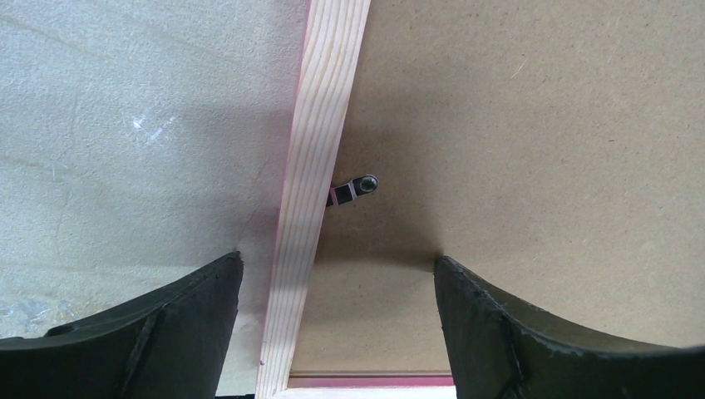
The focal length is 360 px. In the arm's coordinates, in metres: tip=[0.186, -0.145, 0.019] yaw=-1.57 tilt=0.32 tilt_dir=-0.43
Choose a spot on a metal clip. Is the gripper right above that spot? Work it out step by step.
Metal clip: at (361, 186)
Where the gripper would land: (338, 256)
Gap right in the image ≈ 0.009 m
Gap up in the image ≈ 0.033 m
Image right, in the arm's axes = (cos(yaw), sin(yaw)) = (cos(-1.57), sin(-1.57)) = (0.001, -1.000)
Image up, in the arm's axes = (-sin(yaw), cos(yaw)) = (1.000, 0.001)
Move = gap right × image right + gap up × image up = 0.009 × (0.001, -1.000) + 0.033 × (1.000, 0.001) = (0.033, -0.009) m
Target = tip + move = (0.186, -0.145) + (0.033, -0.009) = (0.219, -0.154) m
Length of the move = √(0.033² + (-0.009)²) = 0.034 m
Lined up (within 0.02 m)? 0.034 ≥ 0.02, so no
